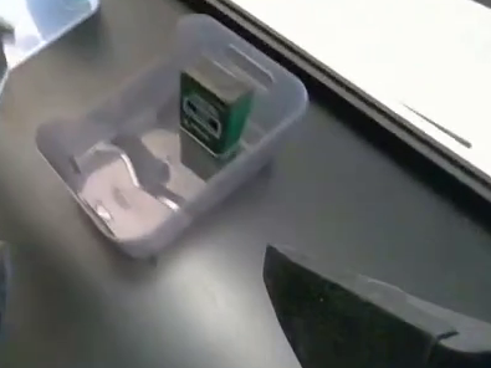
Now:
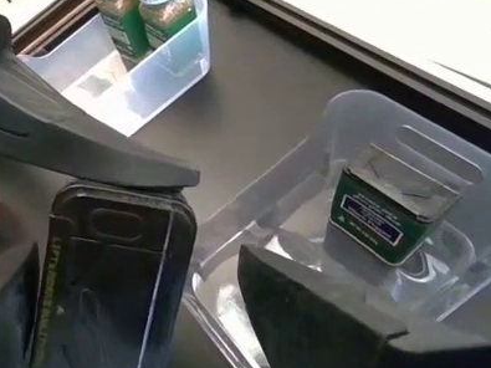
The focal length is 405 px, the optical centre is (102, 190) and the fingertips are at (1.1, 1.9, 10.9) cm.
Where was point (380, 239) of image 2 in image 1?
[209, 134]
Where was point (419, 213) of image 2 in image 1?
[225, 100]
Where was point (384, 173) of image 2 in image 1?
[206, 72]
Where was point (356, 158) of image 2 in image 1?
[189, 62]
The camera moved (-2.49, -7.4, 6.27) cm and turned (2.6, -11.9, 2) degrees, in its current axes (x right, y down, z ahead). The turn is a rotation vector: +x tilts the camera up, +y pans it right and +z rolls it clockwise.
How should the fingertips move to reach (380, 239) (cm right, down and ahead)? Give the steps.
Same point in image 1: (209, 134)
Lens distortion: small
Corrected for the turn = (209, 134) rotated by (-2.6, 11.9, -2) degrees = (303, 143)
Parallax in y = 143 - 239 = -96 px
Pixels from centre = 143 - 190 = -47 px
Depth = (focal length * move down - pixels from centre * move ahead) / parallax = (405 * (-7.4) - (-47) * 6.27) / (-96) = (-2997 - (-294.69)) / (-96) = -2702.31 / (-96) = 28.1 cm
Right of the camera ~ 19.5 cm
Down from the camera ~ 3.4 cm
From the fingertips = (right, down, depth) - fingertips = (19.5, 3.4, 28.1) - (1.1, 1.9, 10.9) = (18.4, 1.5, 17.2) cm
Is that point where the fingertips would close? no
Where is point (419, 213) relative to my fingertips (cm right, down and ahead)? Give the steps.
Same point in image 1: (225, 100)
Lens distortion: small
Corrected for the turn = (225, 100) rotated by (-2.6, 11.9, -2) degrees = (319, 106)
Parallax in y = 106 - 213 = -107 px
Pixels from centre = 106 - 190 = -84 px
Depth = (focal length * move down - pixels from centre * move ahead) / parallax = (405 * (-7.4) - (-84) * 6.27) / (-107) = (-2997 - (-526.68)) / (-107) = -2470.32 / (-107) = 23.1 cm
Right of the camera ~ 18.3 cm
Down from the camera ~ 1.3 cm
From the fingertips = (right, down, depth) - fingertips = (18.3, 1.3, 23.1) - (1.1, 1.9, 10.9) = (17.2, -0.6, 12.2) cm
Is that point where the fingertips would close? no
